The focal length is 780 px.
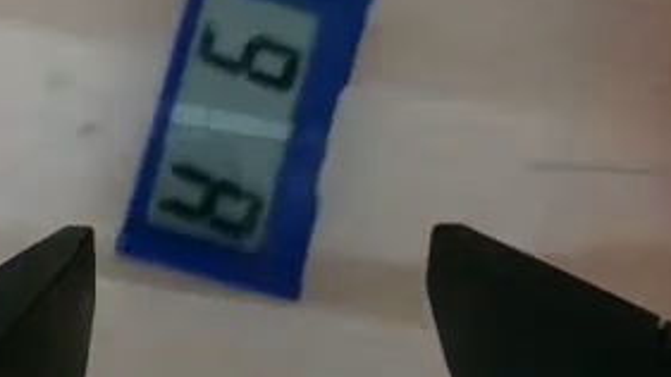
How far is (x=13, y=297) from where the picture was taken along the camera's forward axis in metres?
0.077

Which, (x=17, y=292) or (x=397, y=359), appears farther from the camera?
(x=397, y=359)

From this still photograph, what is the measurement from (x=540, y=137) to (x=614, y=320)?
0.293 feet

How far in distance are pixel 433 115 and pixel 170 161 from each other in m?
0.056

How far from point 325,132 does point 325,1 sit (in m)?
0.024

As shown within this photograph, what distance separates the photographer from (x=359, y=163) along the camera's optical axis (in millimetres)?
157

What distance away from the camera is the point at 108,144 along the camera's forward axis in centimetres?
14.8

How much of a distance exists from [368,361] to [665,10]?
0.317 ft

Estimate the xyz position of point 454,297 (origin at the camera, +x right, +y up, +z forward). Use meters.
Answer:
(0.015, -0.014, 0.104)

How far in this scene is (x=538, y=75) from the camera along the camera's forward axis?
6.59 inches

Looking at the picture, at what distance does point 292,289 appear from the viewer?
0.141 meters

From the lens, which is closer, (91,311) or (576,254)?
(91,311)

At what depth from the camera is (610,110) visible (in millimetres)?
171

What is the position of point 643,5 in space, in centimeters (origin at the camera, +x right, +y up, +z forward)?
(6.4, 3.9, 17.3)

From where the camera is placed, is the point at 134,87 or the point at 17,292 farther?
the point at 134,87

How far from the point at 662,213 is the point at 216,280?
0.094 m

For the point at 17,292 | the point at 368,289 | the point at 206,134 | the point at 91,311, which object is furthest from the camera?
the point at 368,289

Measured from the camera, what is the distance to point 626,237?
0.559ft

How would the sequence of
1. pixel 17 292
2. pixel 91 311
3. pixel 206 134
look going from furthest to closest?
pixel 206 134 → pixel 91 311 → pixel 17 292

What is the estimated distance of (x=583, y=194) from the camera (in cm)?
16.8

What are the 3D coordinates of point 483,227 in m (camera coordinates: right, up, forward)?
(0.029, -0.007, 0.163)

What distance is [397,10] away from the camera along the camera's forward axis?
0.161 m

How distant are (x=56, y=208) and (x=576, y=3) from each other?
115 mm
